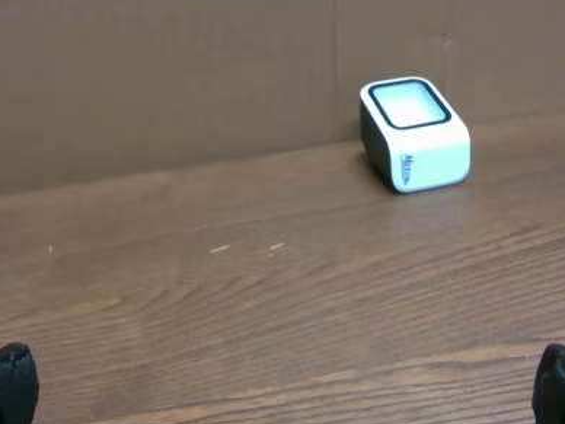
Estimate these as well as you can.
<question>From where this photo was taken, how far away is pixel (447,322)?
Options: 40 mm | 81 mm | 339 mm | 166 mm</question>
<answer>339 mm</answer>
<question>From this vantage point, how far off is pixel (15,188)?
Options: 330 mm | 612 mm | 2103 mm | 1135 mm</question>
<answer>612 mm</answer>
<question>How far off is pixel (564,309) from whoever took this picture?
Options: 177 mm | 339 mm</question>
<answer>339 mm</answer>
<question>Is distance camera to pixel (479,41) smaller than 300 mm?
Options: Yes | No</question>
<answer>No</answer>
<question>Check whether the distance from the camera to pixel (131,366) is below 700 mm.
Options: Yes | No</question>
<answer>Yes</answer>
